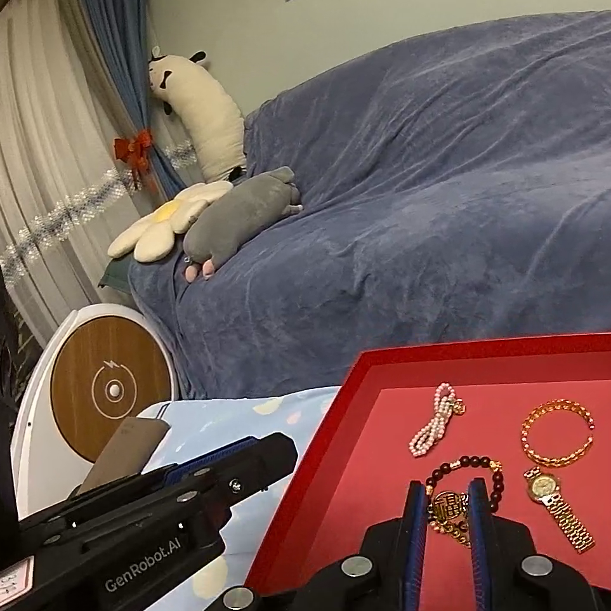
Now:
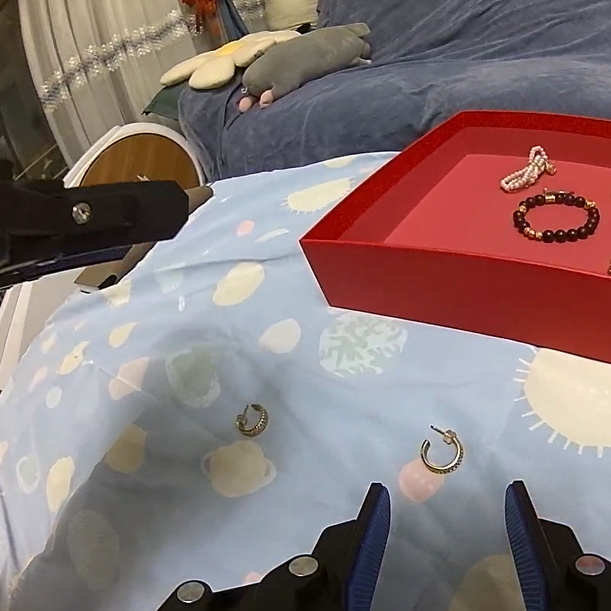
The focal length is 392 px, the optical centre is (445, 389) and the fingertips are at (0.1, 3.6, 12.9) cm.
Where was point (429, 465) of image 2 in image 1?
out of view
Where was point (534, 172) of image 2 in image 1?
[440, 424]
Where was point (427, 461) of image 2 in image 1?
out of view
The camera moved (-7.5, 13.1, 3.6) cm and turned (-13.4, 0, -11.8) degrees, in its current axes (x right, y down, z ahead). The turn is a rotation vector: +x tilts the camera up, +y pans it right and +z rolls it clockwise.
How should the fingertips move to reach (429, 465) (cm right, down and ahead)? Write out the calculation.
Same point in image 1: out of view, so can't triangulate
Estimated depth ≈ 15.7 cm
Right of the camera = (x - centre x) · depth / focal length = (429 - 445) · 15.7 / 392 = -0.6 cm
Down from the camera = (y - centre y) · depth / focal length = (465 - 389) · 15.7 / 392 = 3.0 cm
From the fingertips = (right, down, depth) - fingertips = (-0.6, 3.0, 15.7) - (0.1, 3.6, 12.9) = (-0.7, -0.6, 2.8) cm
If I closed now, would that point be between the fingertips? no
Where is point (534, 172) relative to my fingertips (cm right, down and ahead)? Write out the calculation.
Same point in image 1: (440, 424)
Lens distortion: too large to triangulate
Estimated depth ≈ 27.6 cm
Right of the camera ≈ 7.2 cm
Down from the camera ≈ -17.6 cm
From the fingertips = (right, down, depth) - fingertips = (7.2, -17.6, 27.6) - (0.1, 3.6, 12.9) = (7.1, -21.2, 14.7) cm
If I closed now, would that point be between the fingertips? no
